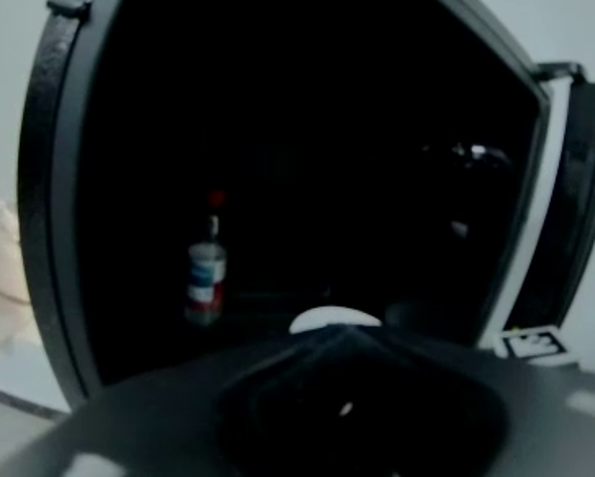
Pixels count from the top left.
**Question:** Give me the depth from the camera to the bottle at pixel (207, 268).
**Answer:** about 0.37 meters

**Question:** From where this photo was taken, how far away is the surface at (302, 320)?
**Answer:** about 0.35 meters

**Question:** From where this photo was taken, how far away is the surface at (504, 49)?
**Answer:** about 0.11 meters

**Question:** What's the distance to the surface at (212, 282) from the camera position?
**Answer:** about 0.38 meters

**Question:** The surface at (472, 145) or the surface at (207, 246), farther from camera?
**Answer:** the surface at (207, 246)

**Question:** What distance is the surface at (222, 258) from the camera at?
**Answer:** about 0.39 meters

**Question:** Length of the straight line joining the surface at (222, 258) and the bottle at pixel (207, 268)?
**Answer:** about 0.03 meters

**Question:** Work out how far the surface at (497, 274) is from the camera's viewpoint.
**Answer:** about 0.20 meters

